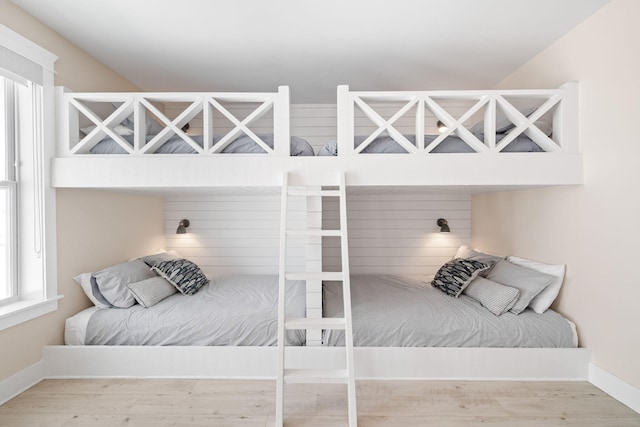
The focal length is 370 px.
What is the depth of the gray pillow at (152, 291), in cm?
288.1
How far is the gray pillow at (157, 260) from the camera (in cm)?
360.7
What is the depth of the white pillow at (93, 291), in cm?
280.7
